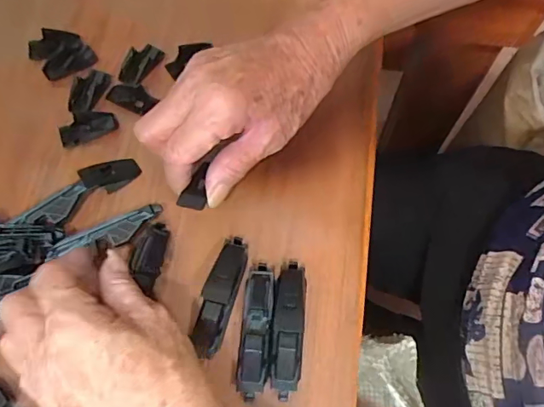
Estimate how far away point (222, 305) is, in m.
0.29
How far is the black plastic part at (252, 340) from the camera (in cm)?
29.9
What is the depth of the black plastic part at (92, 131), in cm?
35.9
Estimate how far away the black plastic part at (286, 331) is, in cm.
29.7
